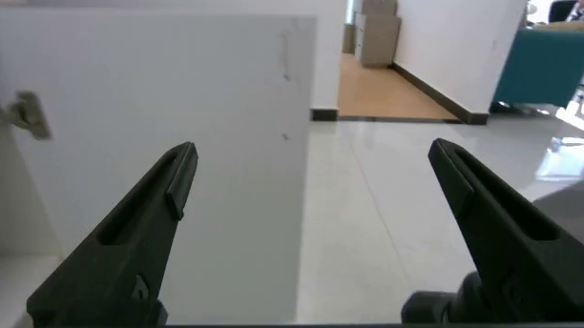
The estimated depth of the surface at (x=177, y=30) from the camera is 14.9 in.
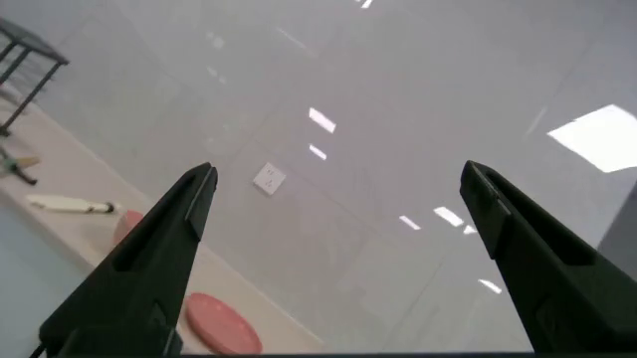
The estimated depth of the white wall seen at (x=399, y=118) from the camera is 47.2 in.
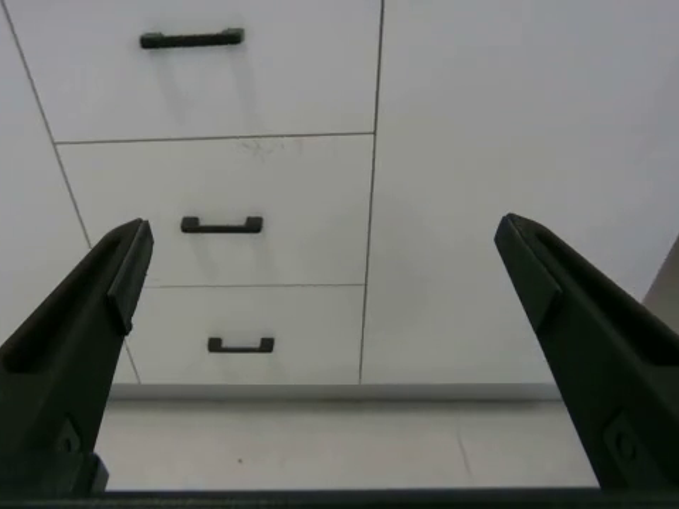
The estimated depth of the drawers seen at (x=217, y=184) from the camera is 22.2 in.
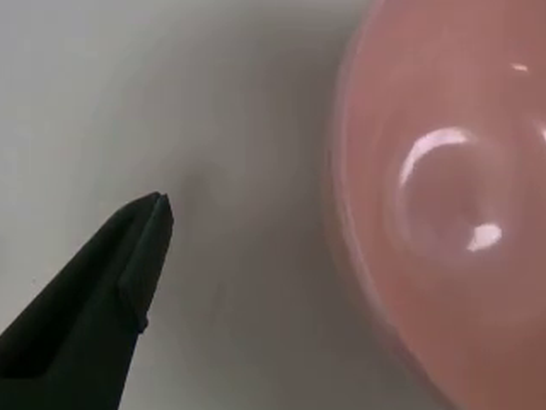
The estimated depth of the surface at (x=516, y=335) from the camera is 7.1 in.
